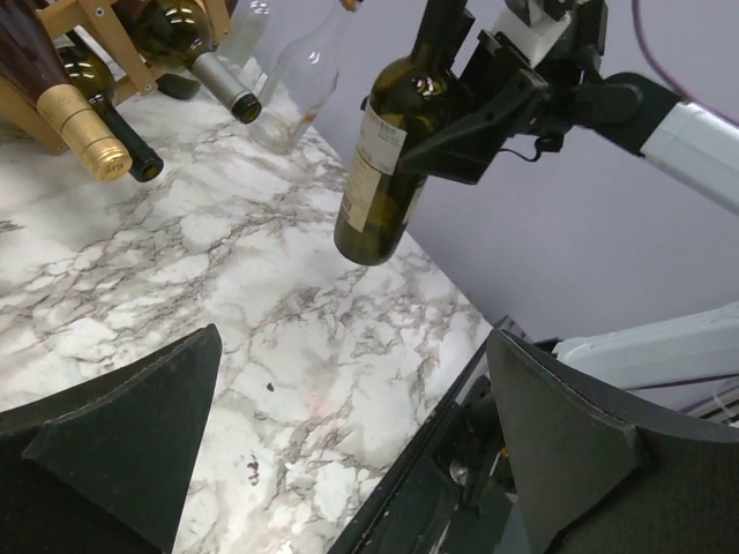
Which way should the camera turn, right or left, for the gold foil cap near x=62, y=104 to still be visible after whatever is at the centre of the current view has left the frame? Left.
If one arm comes in from the left edge of the photo and another from the right, which arm is farther from the wine bottle near x=170, y=34, right or left? Right.
